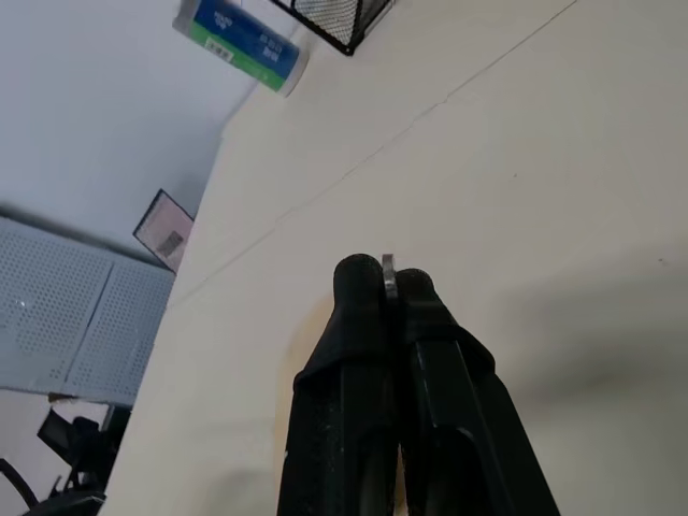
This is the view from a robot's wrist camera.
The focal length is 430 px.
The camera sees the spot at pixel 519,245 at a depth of 165 millimeters.
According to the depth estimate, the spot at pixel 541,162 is 172 millimeters from the camera.
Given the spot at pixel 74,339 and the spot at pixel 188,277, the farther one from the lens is the spot at pixel 74,339.
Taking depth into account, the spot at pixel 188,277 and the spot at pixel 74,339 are 949 millimeters apart.
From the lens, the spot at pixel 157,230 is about 1139 millimeters away.
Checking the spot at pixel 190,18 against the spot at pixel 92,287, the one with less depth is the spot at pixel 190,18.
